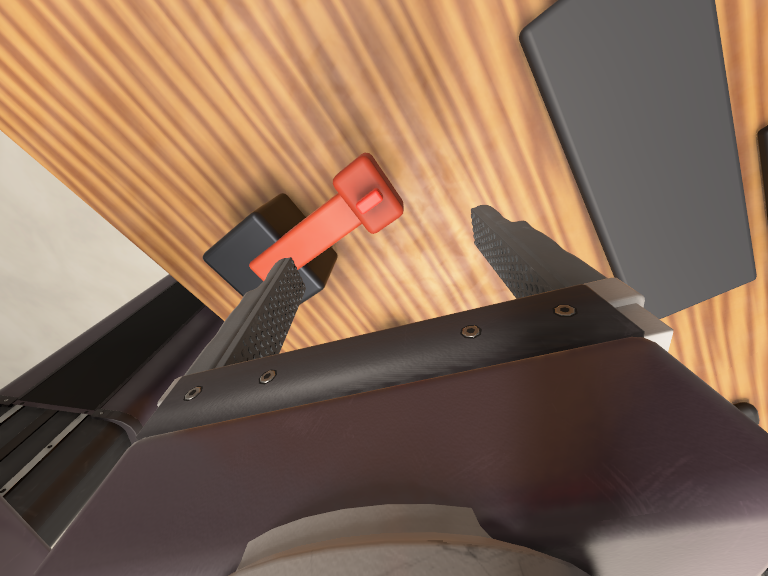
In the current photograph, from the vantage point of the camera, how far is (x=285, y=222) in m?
0.37

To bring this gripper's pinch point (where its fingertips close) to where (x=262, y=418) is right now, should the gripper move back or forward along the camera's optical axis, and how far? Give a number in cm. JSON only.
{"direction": "back", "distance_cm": 12.2}

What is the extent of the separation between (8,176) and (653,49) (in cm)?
200.8

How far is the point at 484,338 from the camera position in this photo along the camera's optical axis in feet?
0.21

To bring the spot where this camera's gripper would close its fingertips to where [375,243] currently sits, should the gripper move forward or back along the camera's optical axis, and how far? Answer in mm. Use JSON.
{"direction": "forward", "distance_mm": 262}

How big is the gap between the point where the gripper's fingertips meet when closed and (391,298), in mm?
312

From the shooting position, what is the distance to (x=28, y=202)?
1.25 metres

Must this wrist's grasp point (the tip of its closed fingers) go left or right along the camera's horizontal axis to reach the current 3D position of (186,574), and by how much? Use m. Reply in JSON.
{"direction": "left", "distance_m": 0.027}

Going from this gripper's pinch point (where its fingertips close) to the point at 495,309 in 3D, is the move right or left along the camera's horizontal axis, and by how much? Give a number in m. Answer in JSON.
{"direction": "right", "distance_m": 0.028}

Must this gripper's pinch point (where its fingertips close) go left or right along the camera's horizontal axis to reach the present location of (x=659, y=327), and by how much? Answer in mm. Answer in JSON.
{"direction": "right", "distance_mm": 64}

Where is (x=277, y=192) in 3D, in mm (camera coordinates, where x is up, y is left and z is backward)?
(133, 148, -415)

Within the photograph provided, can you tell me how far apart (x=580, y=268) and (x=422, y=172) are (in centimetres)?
33.4

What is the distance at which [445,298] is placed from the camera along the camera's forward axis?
19.26 inches

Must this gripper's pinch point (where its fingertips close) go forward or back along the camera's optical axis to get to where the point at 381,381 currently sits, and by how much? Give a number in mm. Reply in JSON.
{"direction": "back", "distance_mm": 122}

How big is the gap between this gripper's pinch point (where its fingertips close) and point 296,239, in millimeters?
177

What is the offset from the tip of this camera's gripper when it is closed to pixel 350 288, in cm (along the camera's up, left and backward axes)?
(-2.4, 5.4, -30.3)

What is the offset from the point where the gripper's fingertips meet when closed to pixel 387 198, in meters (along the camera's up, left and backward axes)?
(0.065, -0.004, -0.108)

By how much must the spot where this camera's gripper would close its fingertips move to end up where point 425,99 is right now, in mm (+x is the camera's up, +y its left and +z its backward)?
(200, -50, -170)

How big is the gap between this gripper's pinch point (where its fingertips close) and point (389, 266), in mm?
281

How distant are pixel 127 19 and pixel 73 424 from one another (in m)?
0.57
